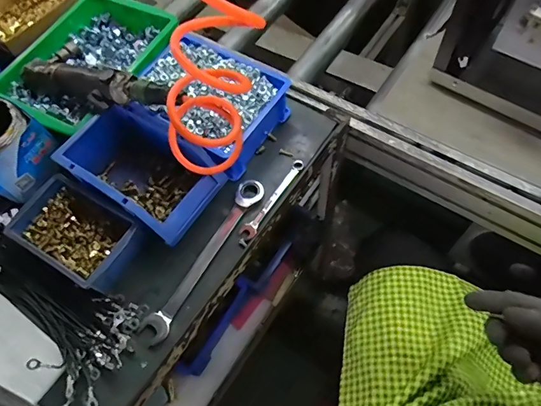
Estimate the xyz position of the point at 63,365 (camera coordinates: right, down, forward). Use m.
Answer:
(-0.223, 0.175, 0.430)

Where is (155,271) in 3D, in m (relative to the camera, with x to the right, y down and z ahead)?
(-0.141, 0.084, 0.490)

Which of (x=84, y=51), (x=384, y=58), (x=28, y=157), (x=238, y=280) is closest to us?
(x=28, y=157)

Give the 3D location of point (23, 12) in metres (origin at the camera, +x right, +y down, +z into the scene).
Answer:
(-0.453, -0.349, 0.732)

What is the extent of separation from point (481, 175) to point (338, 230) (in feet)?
2.101

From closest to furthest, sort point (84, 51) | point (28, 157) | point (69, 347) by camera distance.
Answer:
point (69, 347)
point (28, 157)
point (84, 51)

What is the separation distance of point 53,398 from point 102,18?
563 mm

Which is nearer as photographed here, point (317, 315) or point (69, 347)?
point (69, 347)

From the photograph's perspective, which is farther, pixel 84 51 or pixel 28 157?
pixel 84 51

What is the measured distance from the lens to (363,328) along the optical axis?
556 millimetres

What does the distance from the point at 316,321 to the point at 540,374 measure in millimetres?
908

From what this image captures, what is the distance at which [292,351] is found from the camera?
47.38 inches

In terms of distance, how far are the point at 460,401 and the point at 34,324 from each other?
0.499 m

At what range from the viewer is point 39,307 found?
0.468m

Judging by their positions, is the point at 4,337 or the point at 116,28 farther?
the point at 116,28

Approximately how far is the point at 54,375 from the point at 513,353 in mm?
469

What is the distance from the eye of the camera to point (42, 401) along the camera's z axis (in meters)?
0.424

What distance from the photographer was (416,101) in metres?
0.594

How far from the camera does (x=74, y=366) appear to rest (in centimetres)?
43.3

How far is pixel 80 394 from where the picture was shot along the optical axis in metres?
0.424

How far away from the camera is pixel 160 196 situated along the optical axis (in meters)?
0.525

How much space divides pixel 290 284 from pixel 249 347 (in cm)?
15.8

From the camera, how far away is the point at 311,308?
4.110ft
